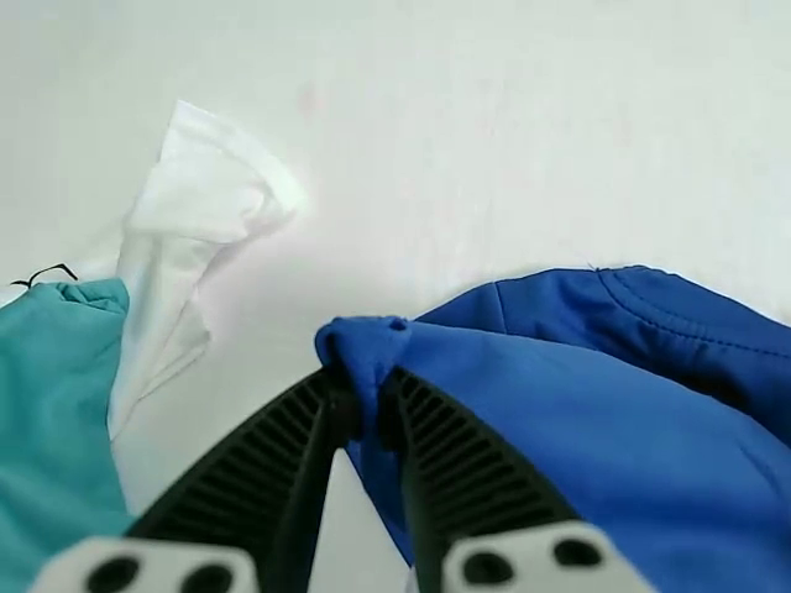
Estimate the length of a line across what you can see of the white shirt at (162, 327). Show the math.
Real span ≈ 18.7 cm
Opposite edges: (112, 441), (248, 135)
Span in pixels = √((248 − 112)² + (441 − 135)²) = 335 px
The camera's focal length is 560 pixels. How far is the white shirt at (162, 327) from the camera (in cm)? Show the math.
Depth = focal length × real span ÷ span in pixels = 560 × 18.7 ÷ 335 = 31.3 cm
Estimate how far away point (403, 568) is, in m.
0.242
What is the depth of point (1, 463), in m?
0.273
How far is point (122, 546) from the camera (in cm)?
7.4
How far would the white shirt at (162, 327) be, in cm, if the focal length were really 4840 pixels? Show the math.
Depth = focal length × real span ÷ span in pixels = 4840 × 18.7 ÷ 335 = 270.2 cm
